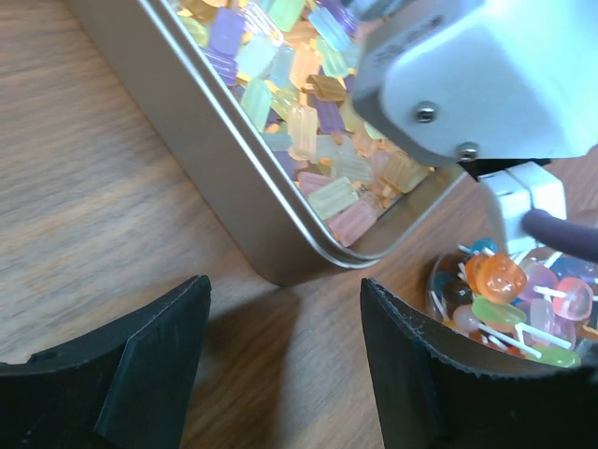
### What's the camera's distance to the point at 522,29 (centimetres)?
7.5 centimetres

### distance camera the point at 307,237
(in centimetres)
12.0 centimetres

### Please tell me whether the point at 85,273 or the point at 406,45 is farther from the camera.
the point at 85,273

### Of the point at 547,20 and the point at 24,183, which one is farther from the camera?
the point at 24,183

### How much is the distance from the point at 85,273 to the point at 17,142 (centimetres)?
5.5 centimetres

### Does the point at 17,142 fall at a range of less than 20 centimetres from the camera? (Y/N)
Y

### Between the point at 406,45 and the point at 522,29, how far is it (centimetres)?
2.4 centimetres

